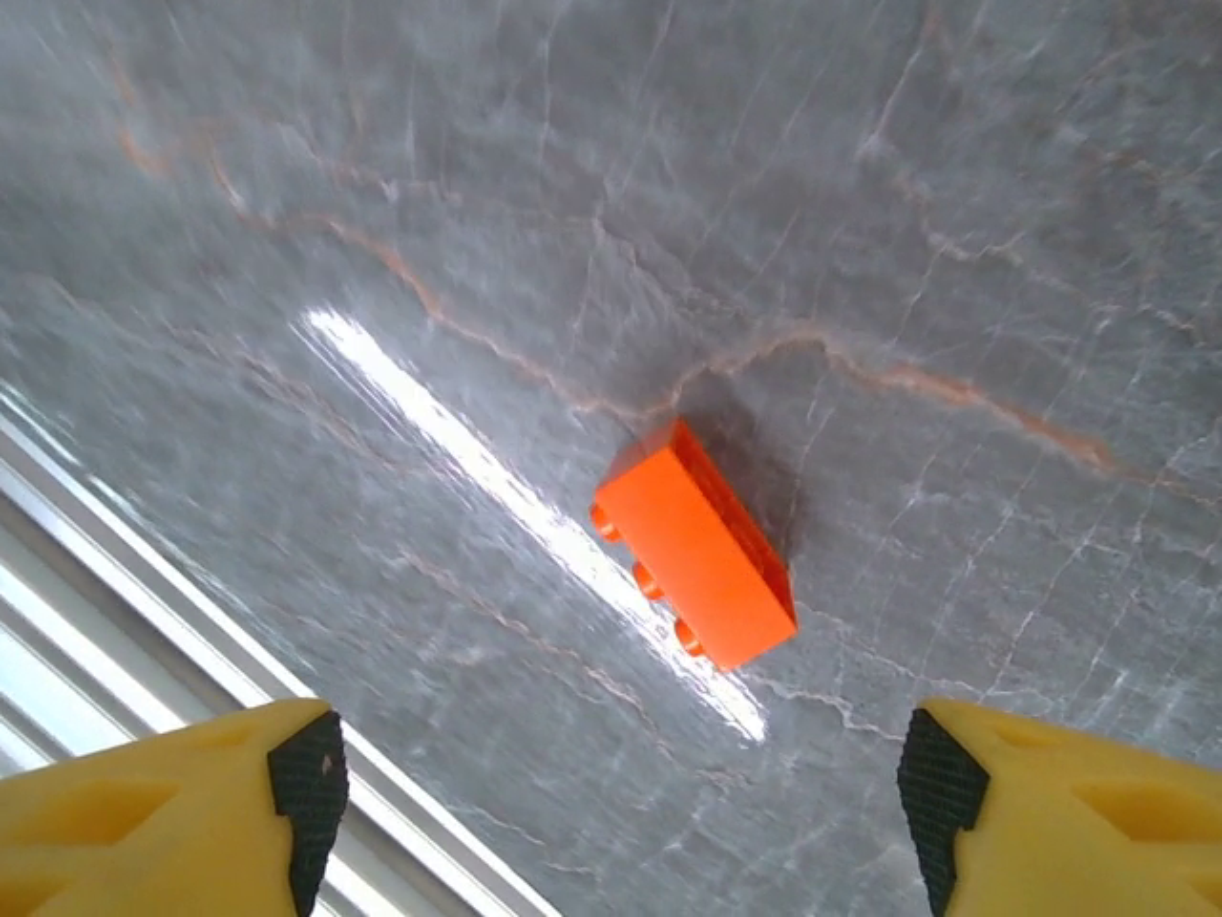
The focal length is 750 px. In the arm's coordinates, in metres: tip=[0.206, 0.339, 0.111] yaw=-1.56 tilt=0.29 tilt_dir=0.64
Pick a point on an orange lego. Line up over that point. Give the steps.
Orange lego: pixel (697, 553)
Going straight down, the gripper lands at: (673, 559)
Gap right in the image ≈ 0.005 m
Gap up in the image ≈ 0.001 m
Image right, in the arm's axes = (cos(yaw), sin(yaw)) = (cos(-1.56), sin(-1.56)) = (0.011, -1.000)
Image up, in the arm's axes = (-sin(yaw), cos(yaw)) = (1.000, 0.011)
Move = gap right × image right + gap up × image up = 0.005 × (0.011, -1.000) + 0.001 × (1.000, 0.011) = (0.001, -0.005) m
Goal = tip + move = (0.206, 0.339) + (0.001, -0.005) = (0.207, 0.334) m
Distance to move = √(0.001² + (-0.005)²) = 0.005 m
Lined up before moving (within 0.02 m)? 0.005 < 0.02, so yes
